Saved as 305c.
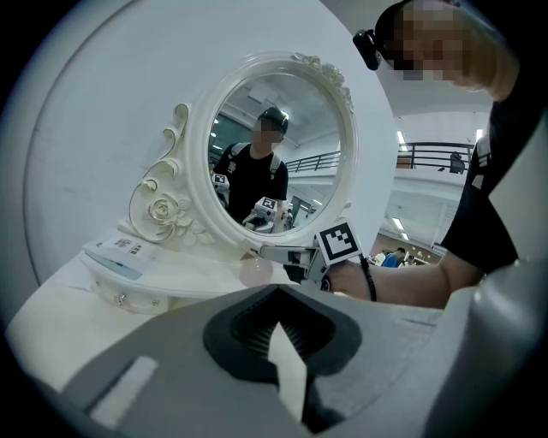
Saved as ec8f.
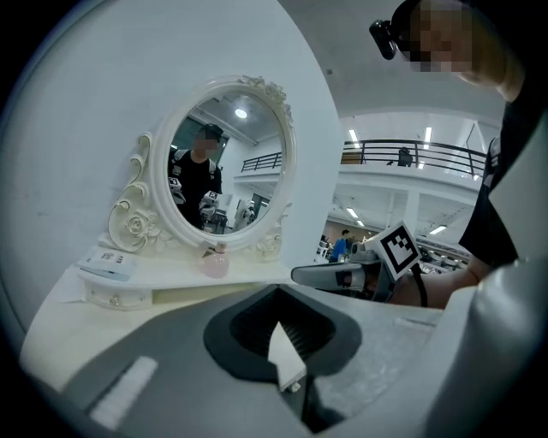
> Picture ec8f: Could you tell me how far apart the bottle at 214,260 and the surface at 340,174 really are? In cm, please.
344.2
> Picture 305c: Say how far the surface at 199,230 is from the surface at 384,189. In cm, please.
102.9
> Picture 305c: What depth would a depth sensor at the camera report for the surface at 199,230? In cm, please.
27.8
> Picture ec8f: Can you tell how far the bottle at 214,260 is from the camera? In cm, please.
35.3
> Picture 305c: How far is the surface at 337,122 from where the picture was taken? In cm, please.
40.1
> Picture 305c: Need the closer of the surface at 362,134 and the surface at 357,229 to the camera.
surface at 362,134
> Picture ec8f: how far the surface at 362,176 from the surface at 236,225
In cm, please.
319.8
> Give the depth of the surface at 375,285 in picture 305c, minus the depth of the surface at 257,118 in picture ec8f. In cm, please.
-27.0
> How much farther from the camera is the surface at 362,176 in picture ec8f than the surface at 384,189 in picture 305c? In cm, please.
190.1
